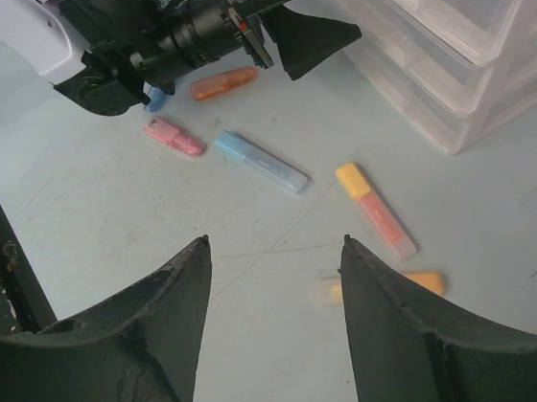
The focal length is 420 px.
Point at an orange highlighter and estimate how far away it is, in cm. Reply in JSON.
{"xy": [224, 83], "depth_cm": 51.7}
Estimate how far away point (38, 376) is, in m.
0.046
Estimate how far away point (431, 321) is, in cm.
7.7
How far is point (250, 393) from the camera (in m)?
0.363
